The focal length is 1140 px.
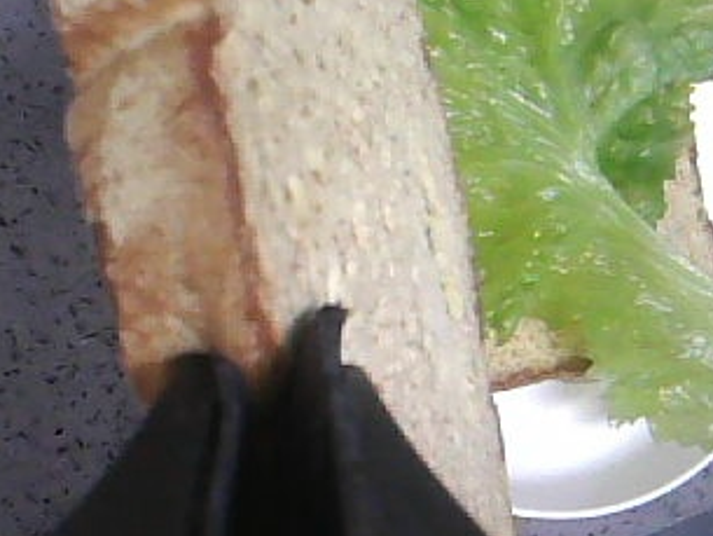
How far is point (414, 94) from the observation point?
164 mm

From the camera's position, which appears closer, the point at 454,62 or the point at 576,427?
the point at 454,62

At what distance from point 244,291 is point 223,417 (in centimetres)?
1.6

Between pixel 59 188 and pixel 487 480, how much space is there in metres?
0.130

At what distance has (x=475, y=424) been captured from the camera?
6.44 inches

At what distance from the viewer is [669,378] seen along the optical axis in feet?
0.921

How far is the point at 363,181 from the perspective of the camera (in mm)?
143

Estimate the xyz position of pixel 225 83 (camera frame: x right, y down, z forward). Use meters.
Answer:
(-0.014, -0.019, 0.118)

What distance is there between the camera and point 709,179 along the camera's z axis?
34.1 cm

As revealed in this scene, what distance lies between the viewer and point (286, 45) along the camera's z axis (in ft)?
0.431

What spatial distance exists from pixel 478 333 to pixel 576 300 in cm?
10.7

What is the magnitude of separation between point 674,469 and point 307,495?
212 millimetres

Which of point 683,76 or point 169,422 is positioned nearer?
point 169,422

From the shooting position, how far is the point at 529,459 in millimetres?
286

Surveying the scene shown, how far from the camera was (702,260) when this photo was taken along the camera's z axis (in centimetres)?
31.5

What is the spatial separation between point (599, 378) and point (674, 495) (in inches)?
2.04

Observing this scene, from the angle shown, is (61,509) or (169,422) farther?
(61,509)

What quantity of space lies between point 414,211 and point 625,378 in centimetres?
13.8

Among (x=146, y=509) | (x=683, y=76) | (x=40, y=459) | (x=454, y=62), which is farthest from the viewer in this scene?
(x=683, y=76)

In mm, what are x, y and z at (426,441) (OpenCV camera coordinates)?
(9, 22, 149)

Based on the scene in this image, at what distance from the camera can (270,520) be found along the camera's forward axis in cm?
11.6

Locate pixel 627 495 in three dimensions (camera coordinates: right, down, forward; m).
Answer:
(0.065, 0.054, 0.288)

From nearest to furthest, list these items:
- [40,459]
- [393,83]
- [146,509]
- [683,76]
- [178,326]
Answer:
[146,509] → [178,326] → [393,83] → [40,459] → [683,76]
